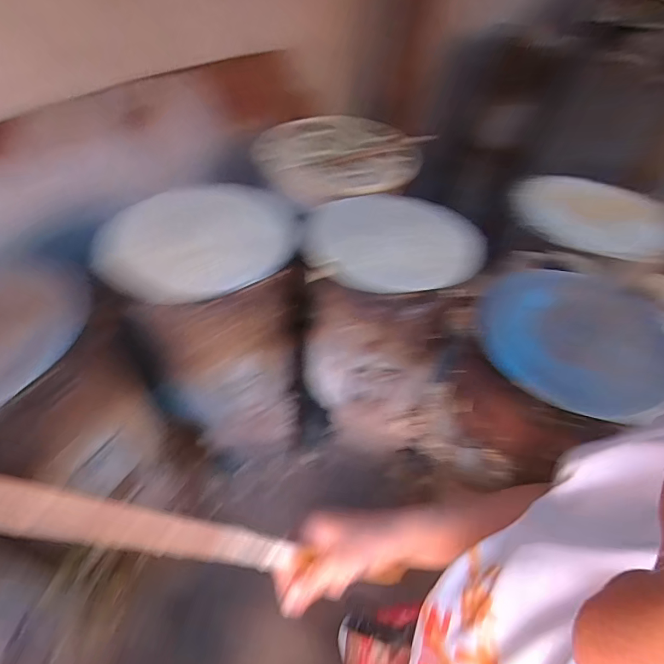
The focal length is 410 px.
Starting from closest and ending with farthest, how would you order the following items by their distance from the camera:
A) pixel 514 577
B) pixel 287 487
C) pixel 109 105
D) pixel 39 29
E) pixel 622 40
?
pixel 514 577 < pixel 39 29 < pixel 109 105 < pixel 287 487 < pixel 622 40

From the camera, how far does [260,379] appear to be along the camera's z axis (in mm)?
1017

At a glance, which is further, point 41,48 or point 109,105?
point 109,105

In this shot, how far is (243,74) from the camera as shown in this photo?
4.483 ft

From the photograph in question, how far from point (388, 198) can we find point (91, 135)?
83.2cm

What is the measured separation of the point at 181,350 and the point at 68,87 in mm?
727

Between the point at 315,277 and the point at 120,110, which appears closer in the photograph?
the point at 315,277

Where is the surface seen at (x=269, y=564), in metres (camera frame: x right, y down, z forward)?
(-0.053, 0.199, 0.353)

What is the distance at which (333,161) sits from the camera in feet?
3.885

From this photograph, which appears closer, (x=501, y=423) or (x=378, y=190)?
(x=501, y=423)

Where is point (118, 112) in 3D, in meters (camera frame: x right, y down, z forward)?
(-0.581, -0.596, 1.121)

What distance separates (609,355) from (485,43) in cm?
159.7

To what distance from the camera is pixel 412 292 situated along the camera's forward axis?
2.658 ft

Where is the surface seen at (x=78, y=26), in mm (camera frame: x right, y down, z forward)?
(-580, -699, 943)

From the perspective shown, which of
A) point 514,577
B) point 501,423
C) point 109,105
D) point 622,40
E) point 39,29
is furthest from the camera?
point 622,40

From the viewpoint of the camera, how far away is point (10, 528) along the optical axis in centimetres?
26.6

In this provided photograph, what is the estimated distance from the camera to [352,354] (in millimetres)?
1012

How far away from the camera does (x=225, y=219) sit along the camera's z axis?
34.82 inches

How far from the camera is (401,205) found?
3.305 feet

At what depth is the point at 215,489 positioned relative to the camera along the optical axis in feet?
4.355

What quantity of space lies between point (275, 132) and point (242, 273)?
0.602 m

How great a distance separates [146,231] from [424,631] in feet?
2.711

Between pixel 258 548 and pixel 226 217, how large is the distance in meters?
0.707
